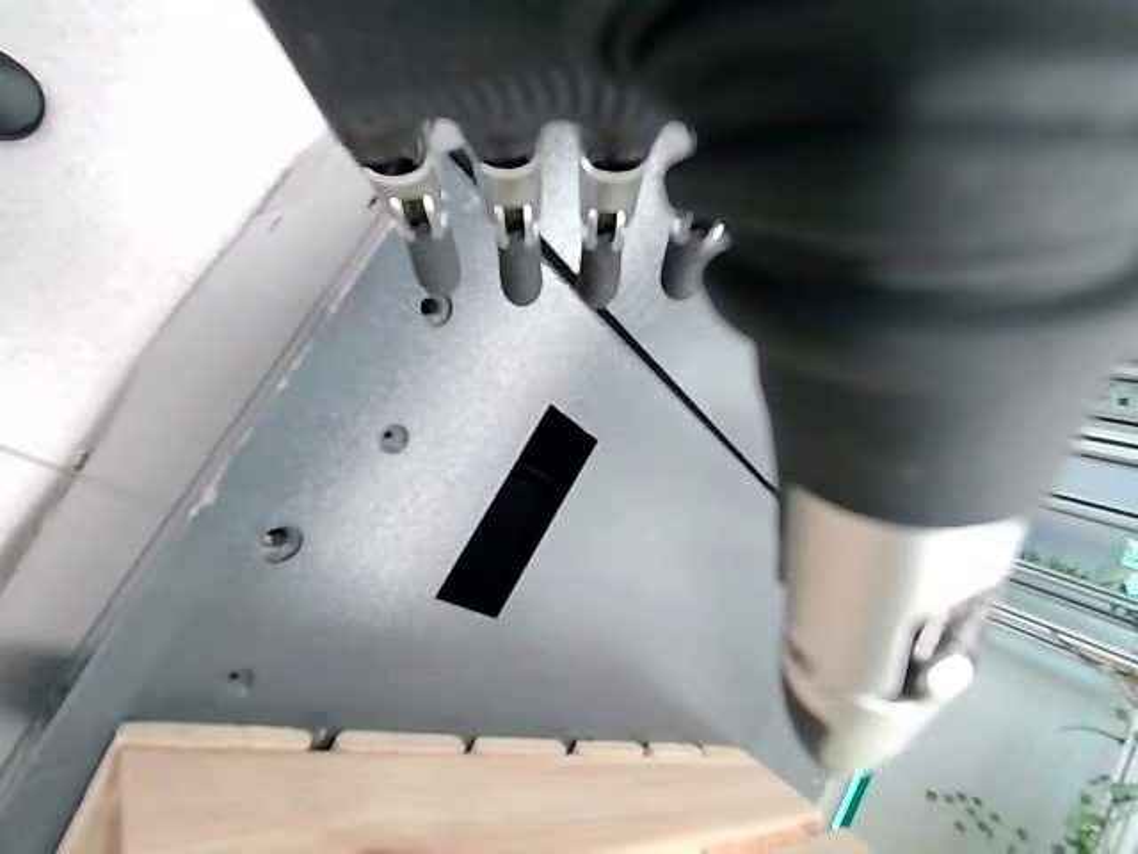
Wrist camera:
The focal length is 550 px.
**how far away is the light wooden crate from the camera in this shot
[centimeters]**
15.5 centimetres.

